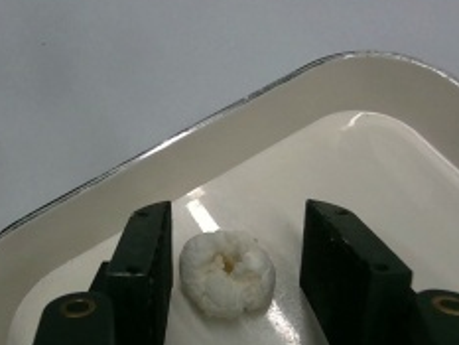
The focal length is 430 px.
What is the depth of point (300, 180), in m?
0.126
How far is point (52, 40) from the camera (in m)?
0.170
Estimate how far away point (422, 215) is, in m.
0.117
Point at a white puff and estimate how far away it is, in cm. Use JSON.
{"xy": [227, 271], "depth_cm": 10.3}
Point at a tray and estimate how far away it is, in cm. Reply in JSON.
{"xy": [367, 135], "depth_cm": 13.2}
